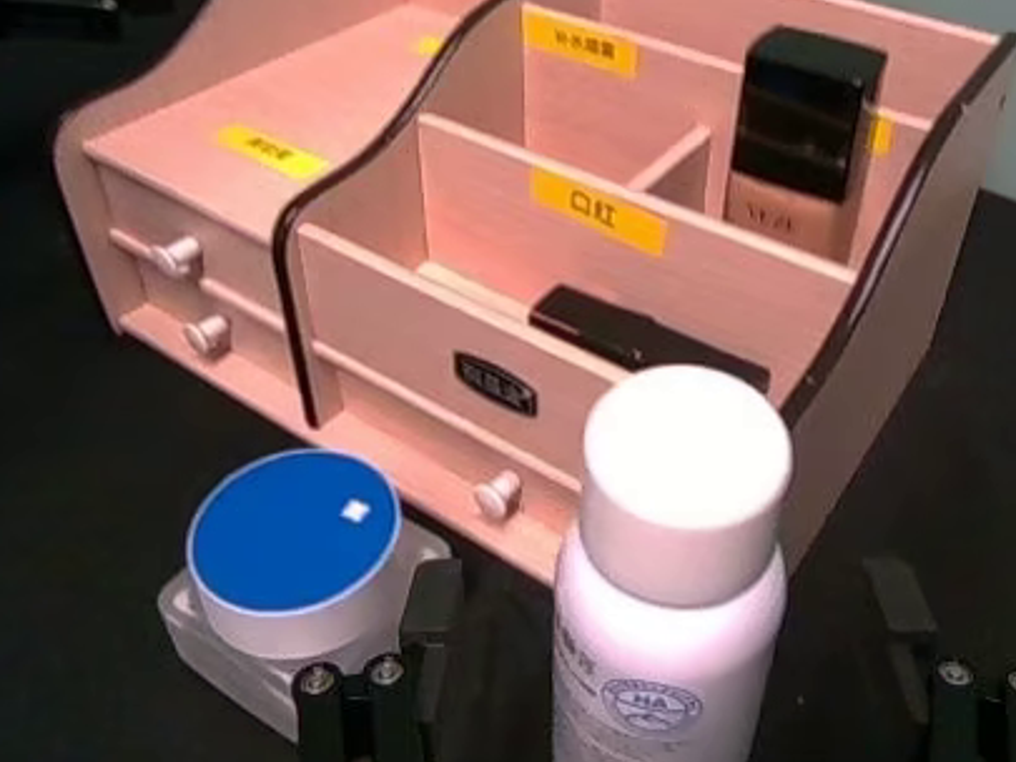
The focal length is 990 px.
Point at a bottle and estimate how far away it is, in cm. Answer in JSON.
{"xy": [671, 572], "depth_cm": 16.0}
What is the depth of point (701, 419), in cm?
16.6
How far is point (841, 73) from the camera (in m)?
0.277
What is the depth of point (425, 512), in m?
0.330
